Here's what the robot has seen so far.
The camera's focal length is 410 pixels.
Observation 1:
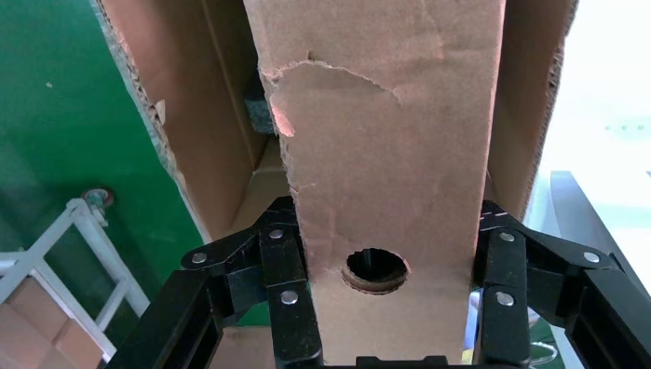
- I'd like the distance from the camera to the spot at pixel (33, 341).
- It's about 1.18m away.
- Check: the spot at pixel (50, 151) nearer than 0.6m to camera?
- No
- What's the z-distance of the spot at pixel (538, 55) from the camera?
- About 0.27m from the camera.
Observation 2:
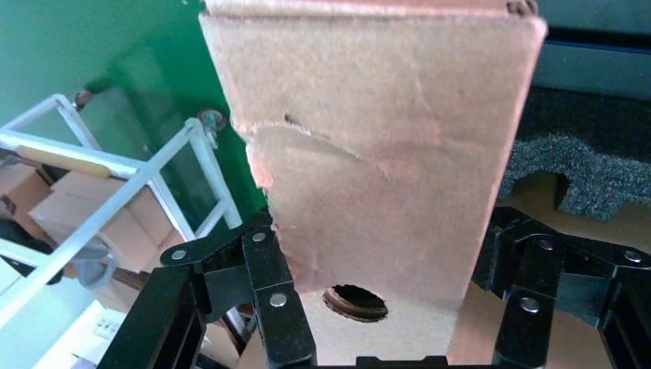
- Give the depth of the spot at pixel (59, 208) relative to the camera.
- It's about 1.28m away.
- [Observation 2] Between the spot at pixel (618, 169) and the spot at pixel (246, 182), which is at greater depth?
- It's the spot at pixel (246, 182).
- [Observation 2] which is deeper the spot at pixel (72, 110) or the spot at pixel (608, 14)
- The spot at pixel (72, 110) is further.
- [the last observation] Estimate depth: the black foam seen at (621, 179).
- Around 0.29m.
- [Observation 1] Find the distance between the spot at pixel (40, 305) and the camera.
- The spot at pixel (40, 305) sits about 1.21m away.
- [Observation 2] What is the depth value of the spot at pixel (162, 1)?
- The camera is 1.21m from the spot at pixel (162, 1).
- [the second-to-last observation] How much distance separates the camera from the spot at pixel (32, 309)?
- Somewhere near 1.19m.
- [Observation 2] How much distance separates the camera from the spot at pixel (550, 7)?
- About 0.32m.
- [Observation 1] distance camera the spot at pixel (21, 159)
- Maybe 1.44m.
